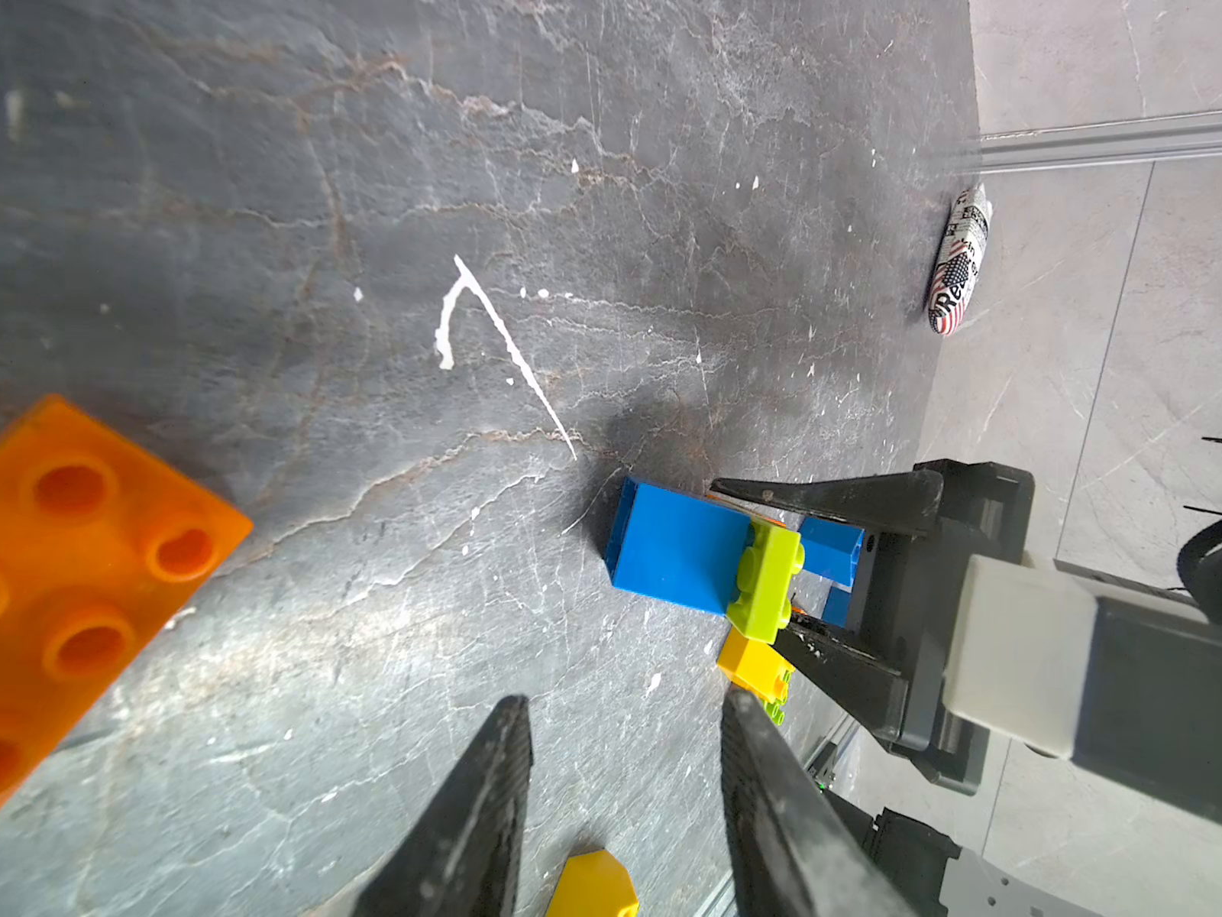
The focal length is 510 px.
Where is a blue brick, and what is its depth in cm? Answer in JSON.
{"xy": [675, 545], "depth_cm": 16.7}
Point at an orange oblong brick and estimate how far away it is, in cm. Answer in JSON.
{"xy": [64, 542], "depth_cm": 7.3}
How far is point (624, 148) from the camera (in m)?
0.157
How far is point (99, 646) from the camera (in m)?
0.078
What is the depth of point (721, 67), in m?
0.188
